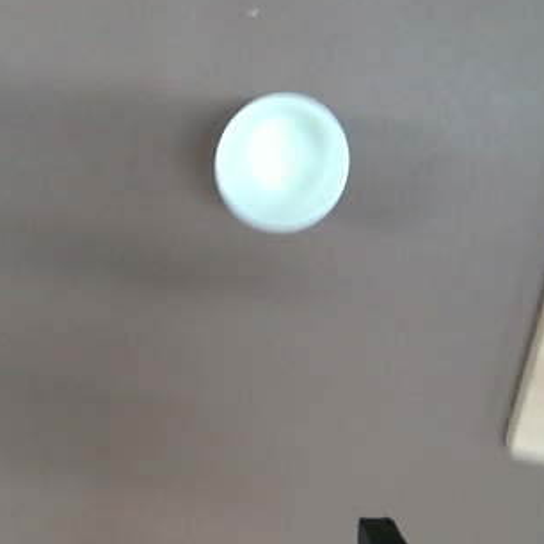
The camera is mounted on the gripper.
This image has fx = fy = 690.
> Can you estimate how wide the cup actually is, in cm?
7.8
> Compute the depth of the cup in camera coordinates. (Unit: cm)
41.1
